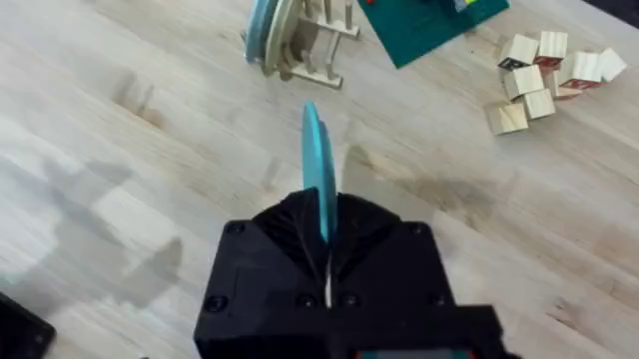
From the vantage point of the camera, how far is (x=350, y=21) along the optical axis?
0.439 metres

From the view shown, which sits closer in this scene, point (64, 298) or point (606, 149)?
point (606, 149)

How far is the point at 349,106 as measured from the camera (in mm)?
461

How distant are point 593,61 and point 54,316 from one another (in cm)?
70.7

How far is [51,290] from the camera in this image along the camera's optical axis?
0.470 metres

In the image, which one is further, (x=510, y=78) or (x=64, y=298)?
(x=64, y=298)

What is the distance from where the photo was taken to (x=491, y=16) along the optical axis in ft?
1.492

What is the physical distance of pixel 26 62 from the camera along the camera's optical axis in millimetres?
489

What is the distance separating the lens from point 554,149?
1.455ft

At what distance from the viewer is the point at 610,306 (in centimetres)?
42.9

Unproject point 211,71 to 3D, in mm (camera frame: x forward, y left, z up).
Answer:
(474, 146, 134)

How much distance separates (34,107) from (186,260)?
0.953 feet

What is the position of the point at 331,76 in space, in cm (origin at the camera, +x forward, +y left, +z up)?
(44.6, -1.0, 12.0)

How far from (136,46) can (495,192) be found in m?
0.496

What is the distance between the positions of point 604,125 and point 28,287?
752 millimetres

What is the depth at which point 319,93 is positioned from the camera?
1.523 feet

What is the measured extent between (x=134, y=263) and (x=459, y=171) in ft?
1.397

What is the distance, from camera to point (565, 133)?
444 millimetres

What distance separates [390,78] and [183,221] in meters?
0.320

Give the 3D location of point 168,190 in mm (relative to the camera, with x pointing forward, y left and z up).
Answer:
(469, 199, -21)
